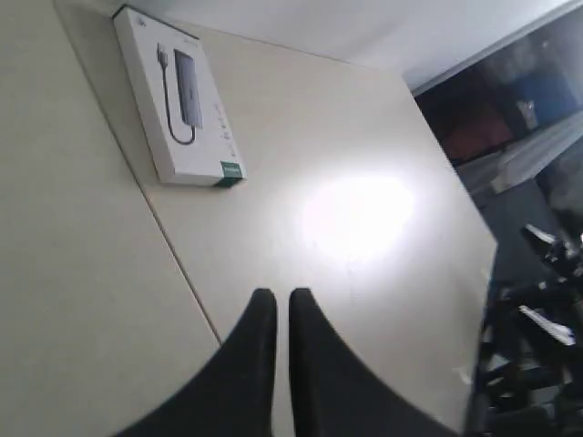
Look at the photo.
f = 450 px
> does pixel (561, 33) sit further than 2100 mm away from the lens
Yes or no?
Yes.
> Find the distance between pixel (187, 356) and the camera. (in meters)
Looks like 0.380 m.
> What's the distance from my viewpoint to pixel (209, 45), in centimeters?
That's 63.3 cm.
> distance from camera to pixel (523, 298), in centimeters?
Roughly 142.0 cm from the viewpoint.
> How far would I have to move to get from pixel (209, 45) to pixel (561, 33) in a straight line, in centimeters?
I'd say 355.0 cm.
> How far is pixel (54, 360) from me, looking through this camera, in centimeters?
The camera is 29.8 cm from pixel (54, 360).
